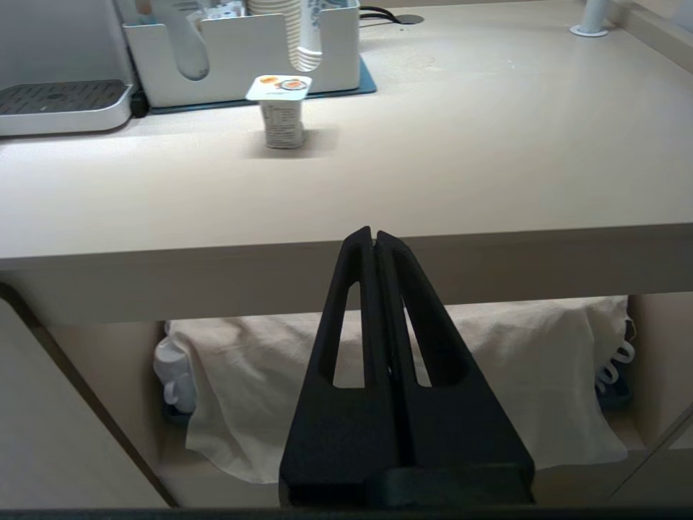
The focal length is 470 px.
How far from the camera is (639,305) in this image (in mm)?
764

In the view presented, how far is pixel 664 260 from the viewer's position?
448mm

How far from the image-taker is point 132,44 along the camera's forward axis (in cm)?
55.0

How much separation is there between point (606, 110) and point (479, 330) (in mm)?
343

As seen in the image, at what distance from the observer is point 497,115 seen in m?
0.572

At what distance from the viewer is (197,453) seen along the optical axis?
0.772m

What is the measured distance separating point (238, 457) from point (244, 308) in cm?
40.9

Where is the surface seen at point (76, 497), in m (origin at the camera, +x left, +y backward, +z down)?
(0.445, -0.750, 0.391)

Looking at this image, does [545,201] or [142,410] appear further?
[142,410]

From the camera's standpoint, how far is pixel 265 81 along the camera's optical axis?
0.515m

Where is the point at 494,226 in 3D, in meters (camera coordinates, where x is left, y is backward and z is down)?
(-0.130, -0.419, -0.030)

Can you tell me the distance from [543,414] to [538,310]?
0.584 feet

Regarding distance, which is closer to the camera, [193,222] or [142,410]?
[193,222]

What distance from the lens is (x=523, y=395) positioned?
0.745 meters

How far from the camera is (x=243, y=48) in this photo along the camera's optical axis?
570 millimetres

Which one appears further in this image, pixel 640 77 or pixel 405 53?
pixel 405 53

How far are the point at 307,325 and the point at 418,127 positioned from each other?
1.142 ft
